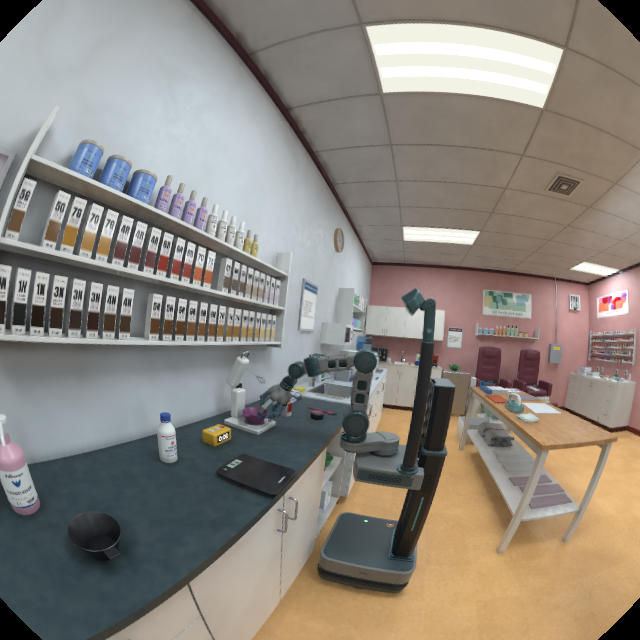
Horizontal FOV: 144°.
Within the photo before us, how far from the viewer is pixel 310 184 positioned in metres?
2.095

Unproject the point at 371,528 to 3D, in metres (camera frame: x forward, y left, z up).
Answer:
(1.128, -0.303, -1.225)

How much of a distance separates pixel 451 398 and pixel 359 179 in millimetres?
2388

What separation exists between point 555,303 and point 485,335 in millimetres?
2030

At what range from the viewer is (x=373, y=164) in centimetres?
213.2

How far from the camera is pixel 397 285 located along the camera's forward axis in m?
5.313

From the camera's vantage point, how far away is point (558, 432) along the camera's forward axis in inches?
39.74

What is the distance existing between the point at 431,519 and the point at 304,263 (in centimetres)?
236.3

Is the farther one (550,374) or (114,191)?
(550,374)

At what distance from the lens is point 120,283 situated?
680mm

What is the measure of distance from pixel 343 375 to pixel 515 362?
432.2 centimetres

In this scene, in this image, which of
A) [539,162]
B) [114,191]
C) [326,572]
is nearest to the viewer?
[114,191]

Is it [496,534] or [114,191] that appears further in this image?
[496,534]

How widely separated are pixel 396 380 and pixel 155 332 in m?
4.488

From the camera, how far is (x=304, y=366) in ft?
3.440

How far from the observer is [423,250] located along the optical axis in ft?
14.220

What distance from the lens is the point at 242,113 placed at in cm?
109.2

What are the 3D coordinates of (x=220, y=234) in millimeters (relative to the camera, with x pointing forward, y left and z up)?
(1031, 441, 379)

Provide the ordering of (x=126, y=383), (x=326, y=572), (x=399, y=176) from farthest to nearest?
(x=399, y=176)
(x=326, y=572)
(x=126, y=383)

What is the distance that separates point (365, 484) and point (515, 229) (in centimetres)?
371.8

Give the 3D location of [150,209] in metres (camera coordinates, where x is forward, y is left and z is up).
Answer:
(0.653, 0.555, 0.362)

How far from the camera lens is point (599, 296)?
3188 mm
